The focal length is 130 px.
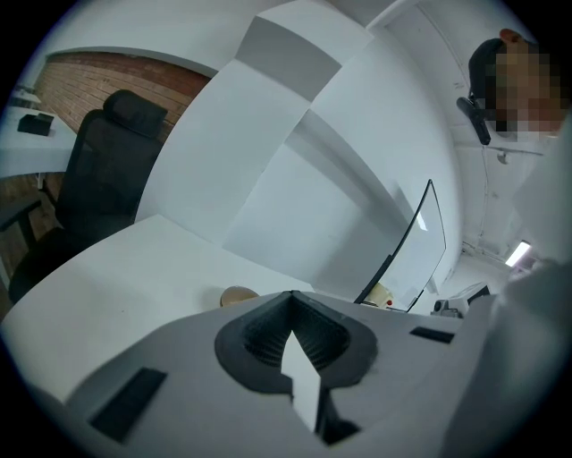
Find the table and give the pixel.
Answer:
[117, 267]

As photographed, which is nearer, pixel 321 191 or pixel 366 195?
pixel 321 191

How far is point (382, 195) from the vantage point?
0.763 m

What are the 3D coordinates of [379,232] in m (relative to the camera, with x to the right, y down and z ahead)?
(0.745, 0.042, 0.972)

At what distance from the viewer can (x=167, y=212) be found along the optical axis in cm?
43.3

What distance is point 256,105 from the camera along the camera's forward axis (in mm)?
406

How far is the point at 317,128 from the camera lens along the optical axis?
56.5cm

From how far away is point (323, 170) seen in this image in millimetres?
720

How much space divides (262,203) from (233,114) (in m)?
0.423

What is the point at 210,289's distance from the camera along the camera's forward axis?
305mm

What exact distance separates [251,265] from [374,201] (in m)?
0.910

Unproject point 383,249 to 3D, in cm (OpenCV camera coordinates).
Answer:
(86.1, 19.9, 105.0)

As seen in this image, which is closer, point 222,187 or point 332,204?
point 222,187

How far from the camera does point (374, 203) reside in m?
0.880

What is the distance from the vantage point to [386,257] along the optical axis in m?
1.097

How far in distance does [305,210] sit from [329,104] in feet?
1.832

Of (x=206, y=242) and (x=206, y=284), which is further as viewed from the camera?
(x=206, y=242)

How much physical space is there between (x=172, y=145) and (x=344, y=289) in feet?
4.729
